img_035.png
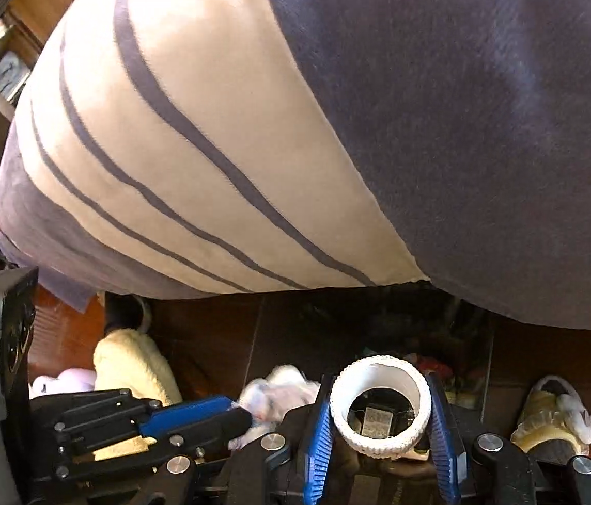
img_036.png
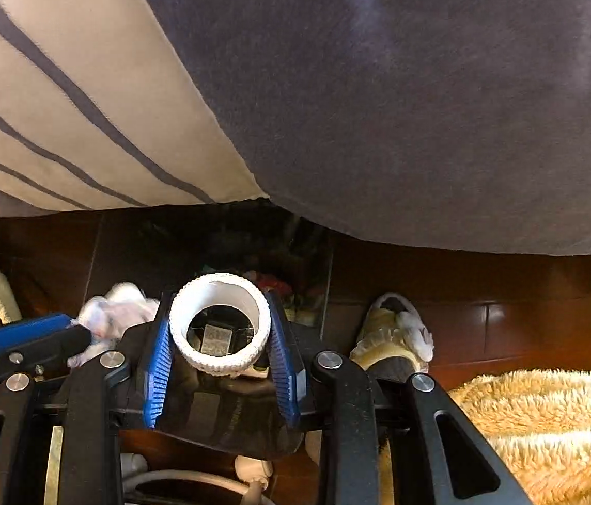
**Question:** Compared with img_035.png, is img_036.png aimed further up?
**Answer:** No.

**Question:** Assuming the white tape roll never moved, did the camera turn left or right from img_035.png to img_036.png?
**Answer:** Right.

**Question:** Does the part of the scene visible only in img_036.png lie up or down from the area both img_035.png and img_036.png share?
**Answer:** Down.

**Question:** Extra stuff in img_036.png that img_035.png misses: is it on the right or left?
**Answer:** Right.

